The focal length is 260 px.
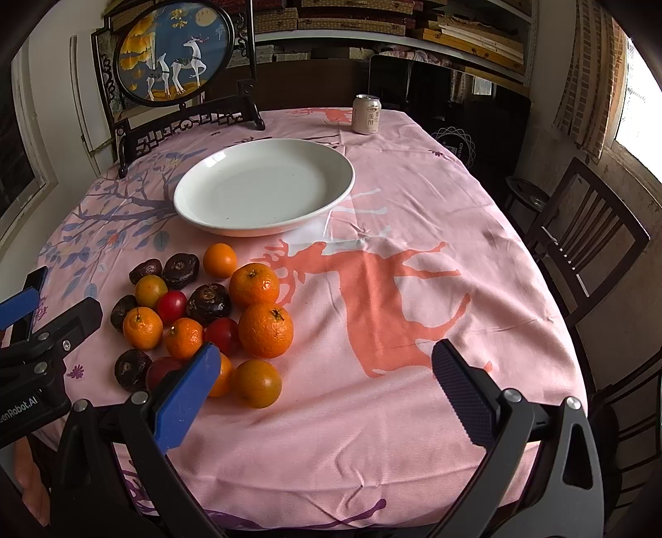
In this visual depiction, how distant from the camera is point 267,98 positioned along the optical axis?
1037 millimetres

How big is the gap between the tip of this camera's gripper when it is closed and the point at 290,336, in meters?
0.069

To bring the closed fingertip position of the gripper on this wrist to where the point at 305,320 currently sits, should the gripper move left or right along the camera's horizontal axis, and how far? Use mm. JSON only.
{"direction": "left", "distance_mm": 21}

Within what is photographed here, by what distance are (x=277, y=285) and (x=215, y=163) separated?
0.282m

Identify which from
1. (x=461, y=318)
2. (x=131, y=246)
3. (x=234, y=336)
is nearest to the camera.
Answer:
(x=234, y=336)

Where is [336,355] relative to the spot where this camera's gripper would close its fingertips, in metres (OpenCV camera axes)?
(0.006, 0.033, 0.071)

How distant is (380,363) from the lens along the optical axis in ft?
0.641

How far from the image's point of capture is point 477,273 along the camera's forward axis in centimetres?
25.3

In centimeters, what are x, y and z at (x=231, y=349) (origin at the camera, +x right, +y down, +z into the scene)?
(-7.8, 6.4, 18.9)

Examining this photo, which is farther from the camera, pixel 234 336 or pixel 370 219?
pixel 370 219

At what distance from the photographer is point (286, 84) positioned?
0.992 m

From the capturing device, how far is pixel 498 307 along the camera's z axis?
21.9 cm

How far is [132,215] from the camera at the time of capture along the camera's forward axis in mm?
327

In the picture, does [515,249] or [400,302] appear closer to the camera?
[400,302]

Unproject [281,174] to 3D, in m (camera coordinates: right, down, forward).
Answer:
(-0.073, -0.151, 0.374)

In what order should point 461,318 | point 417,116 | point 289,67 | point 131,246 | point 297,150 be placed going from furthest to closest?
point 417,116
point 289,67
point 297,150
point 131,246
point 461,318

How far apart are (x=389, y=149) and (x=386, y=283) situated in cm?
32.3

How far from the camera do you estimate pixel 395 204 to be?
33.1 cm

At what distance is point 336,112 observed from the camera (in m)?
0.642

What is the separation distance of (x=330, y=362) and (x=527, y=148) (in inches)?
64.73

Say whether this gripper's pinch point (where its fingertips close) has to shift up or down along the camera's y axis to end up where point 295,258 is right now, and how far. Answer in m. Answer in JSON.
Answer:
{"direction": "up", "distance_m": 0.049}

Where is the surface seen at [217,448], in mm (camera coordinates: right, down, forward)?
(-80, 128, 138)

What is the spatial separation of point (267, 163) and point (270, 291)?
10.83 inches

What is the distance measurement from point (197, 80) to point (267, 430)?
2.297 feet

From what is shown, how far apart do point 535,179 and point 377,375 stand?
1.590 m

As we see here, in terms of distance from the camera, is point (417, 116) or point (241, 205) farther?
point (417, 116)

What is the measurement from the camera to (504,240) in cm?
28.1
